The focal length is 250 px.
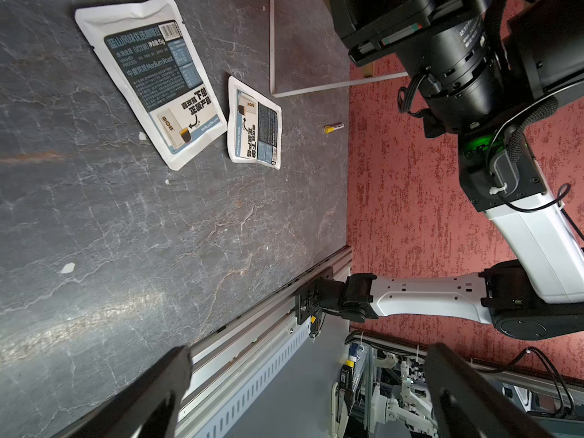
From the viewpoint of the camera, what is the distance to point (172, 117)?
0.810 feet

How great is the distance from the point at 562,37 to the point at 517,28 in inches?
1.10

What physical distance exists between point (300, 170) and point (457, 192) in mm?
503

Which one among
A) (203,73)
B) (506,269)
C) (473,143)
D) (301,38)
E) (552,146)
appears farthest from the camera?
(552,146)

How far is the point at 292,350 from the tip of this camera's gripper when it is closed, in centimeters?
44.7

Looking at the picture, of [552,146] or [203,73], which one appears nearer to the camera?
[203,73]

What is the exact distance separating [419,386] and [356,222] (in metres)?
0.855

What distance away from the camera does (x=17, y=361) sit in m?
0.173

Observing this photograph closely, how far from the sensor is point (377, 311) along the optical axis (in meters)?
0.462

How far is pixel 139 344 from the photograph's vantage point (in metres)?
0.241

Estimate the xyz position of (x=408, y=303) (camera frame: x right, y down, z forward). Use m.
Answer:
(0.207, 0.140, 0.425)

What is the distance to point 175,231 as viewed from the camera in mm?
265

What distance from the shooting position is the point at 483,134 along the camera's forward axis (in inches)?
8.07

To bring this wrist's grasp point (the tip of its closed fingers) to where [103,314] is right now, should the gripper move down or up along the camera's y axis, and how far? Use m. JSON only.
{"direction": "down", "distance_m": 0.023}

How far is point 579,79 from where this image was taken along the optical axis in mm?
162

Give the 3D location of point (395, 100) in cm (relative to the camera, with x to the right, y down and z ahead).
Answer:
(32.9, -35.0, 75.3)

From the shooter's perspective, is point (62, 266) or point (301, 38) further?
point (301, 38)

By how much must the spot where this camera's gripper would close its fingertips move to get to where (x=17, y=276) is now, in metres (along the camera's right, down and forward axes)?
(-0.183, -0.015, 0.076)

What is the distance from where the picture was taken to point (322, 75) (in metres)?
0.576

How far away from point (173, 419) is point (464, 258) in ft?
2.699

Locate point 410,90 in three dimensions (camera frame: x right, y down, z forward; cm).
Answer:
(10.1, -10.2, 20.2)

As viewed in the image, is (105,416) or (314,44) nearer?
(105,416)

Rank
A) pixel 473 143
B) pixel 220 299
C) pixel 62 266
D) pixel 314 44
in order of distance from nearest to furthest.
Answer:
pixel 62 266, pixel 473 143, pixel 220 299, pixel 314 44

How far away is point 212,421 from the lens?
322mm

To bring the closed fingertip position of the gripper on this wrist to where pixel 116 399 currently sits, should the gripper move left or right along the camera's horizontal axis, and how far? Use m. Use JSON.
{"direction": "left", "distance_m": 0.055}

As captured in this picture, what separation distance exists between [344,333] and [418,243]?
14.39 inches

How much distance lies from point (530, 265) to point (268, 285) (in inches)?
14.02
